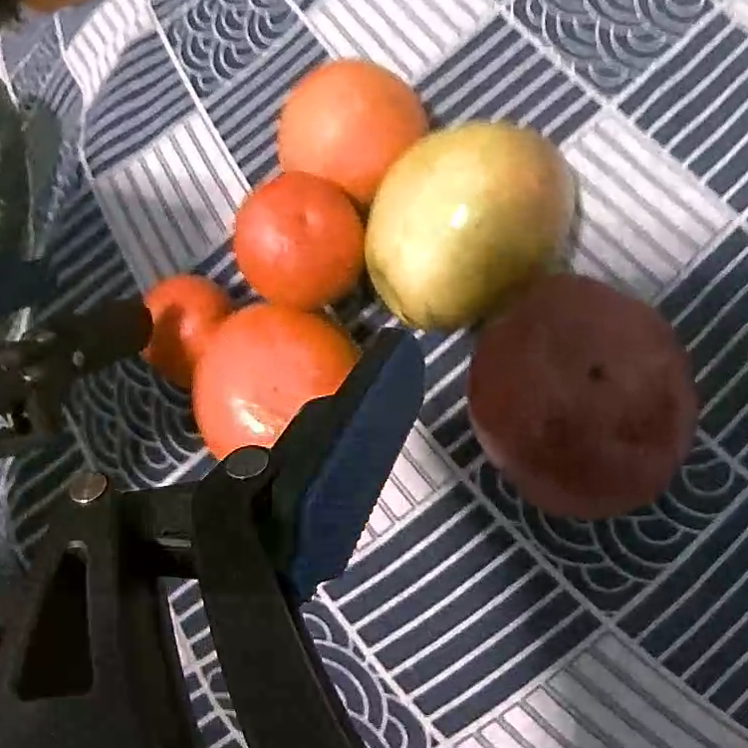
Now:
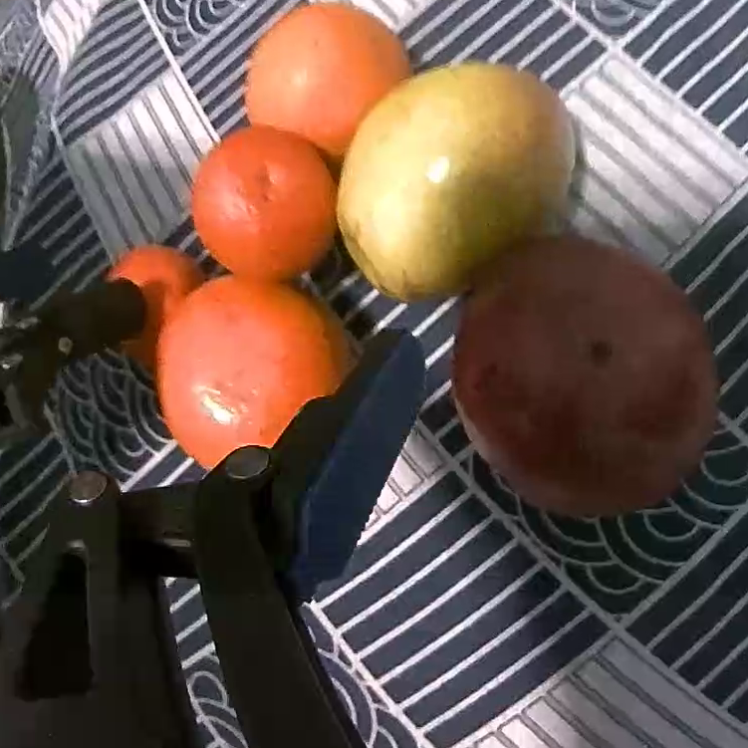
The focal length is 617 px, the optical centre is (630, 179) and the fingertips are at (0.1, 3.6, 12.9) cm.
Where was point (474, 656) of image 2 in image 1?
[478, 650]
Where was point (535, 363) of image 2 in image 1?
[539, 383]
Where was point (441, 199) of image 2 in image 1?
[460, 242]
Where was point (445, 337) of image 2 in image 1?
[460, 360]
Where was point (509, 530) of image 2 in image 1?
[511, 534]
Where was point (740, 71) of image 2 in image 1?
[722, 127]
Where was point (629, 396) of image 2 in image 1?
[623, 414]
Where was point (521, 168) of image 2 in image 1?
[529, 216]
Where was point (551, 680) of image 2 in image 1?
[548, 671]
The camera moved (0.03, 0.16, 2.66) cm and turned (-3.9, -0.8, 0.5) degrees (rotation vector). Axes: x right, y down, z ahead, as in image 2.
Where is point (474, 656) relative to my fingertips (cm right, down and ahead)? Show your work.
In image 1: (478, 650)
Lens distortion: significant, but it mostly cancels in the depth
Without the rotation = (478, 650) rotated by (3.9, 0.8, -0.5) degrees = (498, 587)
Parallax in y = 587 - 656 = -69 px
Pixels from centre = 587 - 179 = 408 px
Depth = (focal length * move down - pixels from centre * move ahead) / parallax = (617 * 0.16 - 408 * 2.66) / (-69) = (98.72 - 1085.28) / (-69) = -986.56 / (-69) = 14.3 cm
Right of the camera: about -4.8 cm
Down from the camera: about 14.7 cm
From the fingertips = (right, down, depth) - fingertips = (-4.8, 14.7, 14.3) - (0.1, 3.6, 12.9) = (-4.9, 11.1, 1.4) cm
Between the fingers? no
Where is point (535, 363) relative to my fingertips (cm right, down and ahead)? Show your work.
In image 1: (539, 383)
Lens distortion: too large to triangulate
Depth: about 13.2 cm
Right of the camera: about -2.1 cm
Down from the camera: about 4.1 cm
From the fingertips = (right, down, depth) - fingertips = (-2.1, 4.1, 13.2) - (0.1, 3.6, 12.9) = (-2.2, 0.5, 0.3) cm
Between the fingers? maybe
